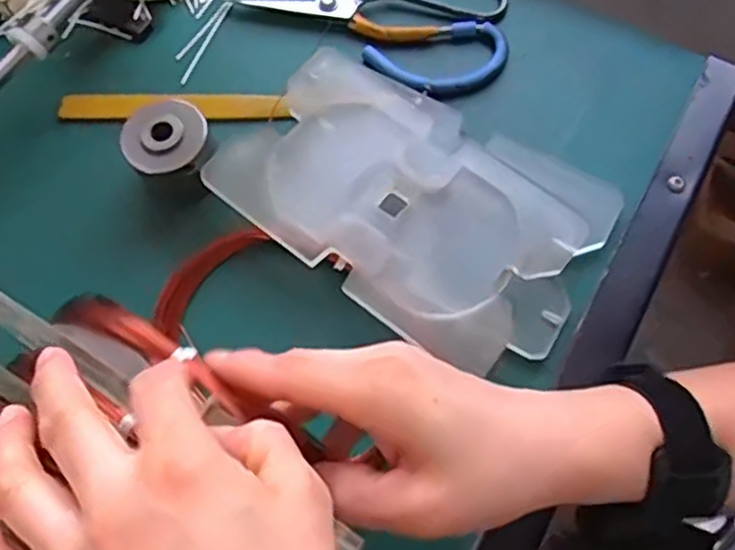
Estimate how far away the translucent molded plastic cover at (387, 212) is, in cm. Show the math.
Edge pixels: (202, 166), (550, 348)
Real span: about 22.4 cm
Apparent span = sqrt((550 - 202)^2 + (348 - 166)^2) = 393 px
Focal length: about 700 px
Depth = focal length * real span / apparent span = 700 * 22.4 / 393 = 39.9 cm
